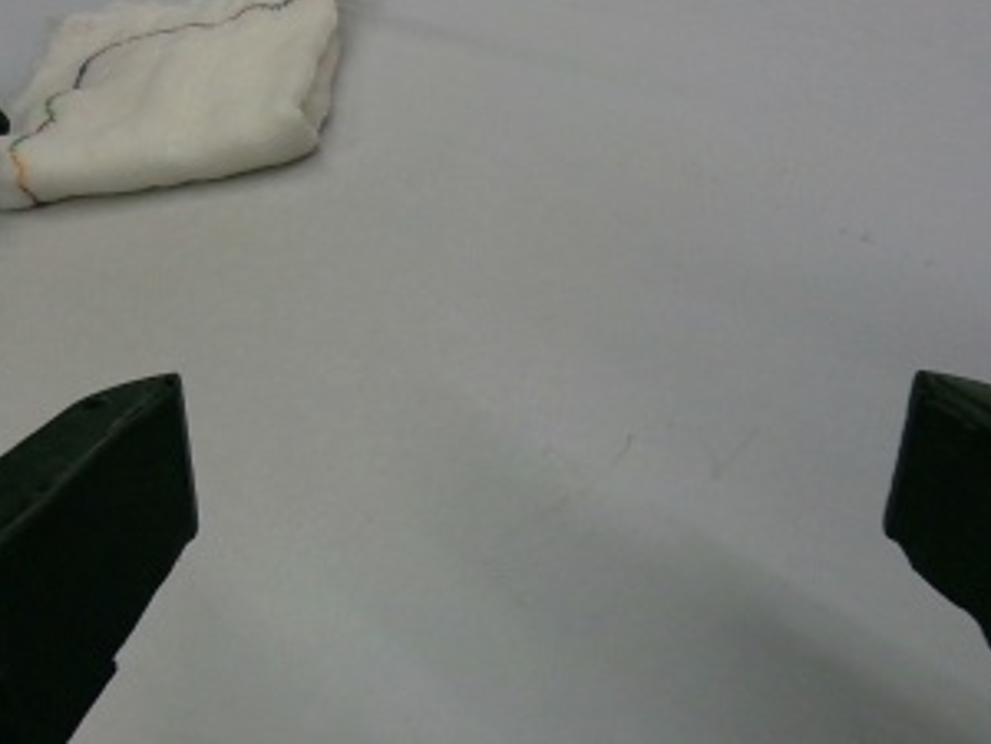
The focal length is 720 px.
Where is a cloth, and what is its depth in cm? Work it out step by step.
Position in the image: (176, 94)
Endpoints: (13, 123), (338, 46)
Size in the image = sqrt((338 - 13)^2 + (123 - 46)^2) = 334 px
Actual size ≈ 12.9 cm
Depth = focal length * actual size / size in the image = 720 * 12.9 / 334 = 27.8 cm
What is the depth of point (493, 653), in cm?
12.9
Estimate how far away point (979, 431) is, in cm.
7.4
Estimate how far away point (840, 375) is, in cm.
15.1
